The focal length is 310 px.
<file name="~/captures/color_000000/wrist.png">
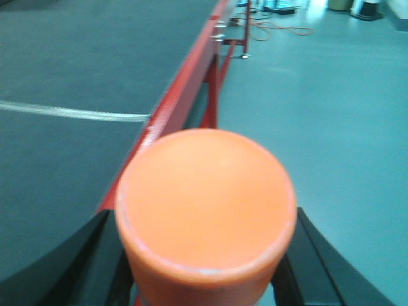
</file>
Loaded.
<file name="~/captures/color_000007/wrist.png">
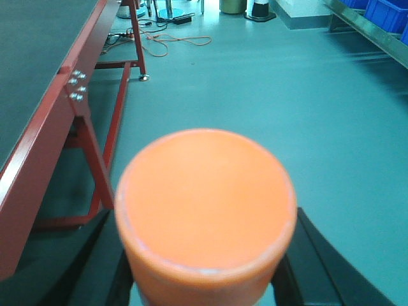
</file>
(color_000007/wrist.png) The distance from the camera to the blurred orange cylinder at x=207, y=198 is 3.4 inches.
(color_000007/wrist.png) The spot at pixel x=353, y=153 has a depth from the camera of 63.2 inches.
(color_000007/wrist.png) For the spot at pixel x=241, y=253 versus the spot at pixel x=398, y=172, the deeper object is the spot at pixel x=398, y=172.
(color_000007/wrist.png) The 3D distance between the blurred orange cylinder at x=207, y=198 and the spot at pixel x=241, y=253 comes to 0.7 inches.
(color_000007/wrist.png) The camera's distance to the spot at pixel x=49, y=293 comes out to 2.8 inches.
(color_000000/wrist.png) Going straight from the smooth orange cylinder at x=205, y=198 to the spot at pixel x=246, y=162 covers 0.7 inches.
